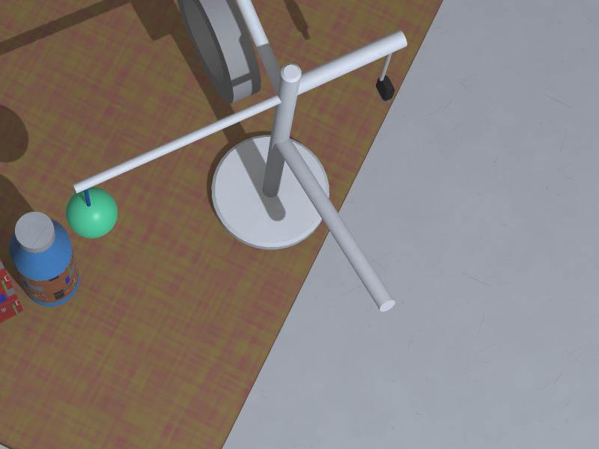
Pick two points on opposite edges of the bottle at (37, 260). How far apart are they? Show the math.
Real span ≈ 4.7 cm
Endpoints: (16, 268), (72, 249)
Apparent span = √((72 - 16)² + (268 - 249)²) = 59 px
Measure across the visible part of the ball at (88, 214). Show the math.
Real span ≈ 3.9 cm
Endpoints: (67, 221), (116, 205)
Apparent span = √((116 - 67)² + (221 - 205)²) = 52 px
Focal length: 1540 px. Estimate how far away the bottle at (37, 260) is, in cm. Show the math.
Distance = focal length × real span / apparent span = 1540 × 4.7 / 59 = 122.7 cm
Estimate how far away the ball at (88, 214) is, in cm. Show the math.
Distance = focal length × real span / apparent span = 1540 × 3.9 / 52 = 115.5 cm
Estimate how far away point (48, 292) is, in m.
1.286
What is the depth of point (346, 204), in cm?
222.6
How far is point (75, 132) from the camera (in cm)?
138.0
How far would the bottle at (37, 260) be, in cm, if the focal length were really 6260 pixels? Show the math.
Distance = focal length × real span / apparent span = 6260 × 4.7 / 59 = 498.7 cm
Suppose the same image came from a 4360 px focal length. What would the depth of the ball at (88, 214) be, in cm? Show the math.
Distance = focal length × real span / apparent span = 4360 × 3.9 / 52 = 327.0 cm
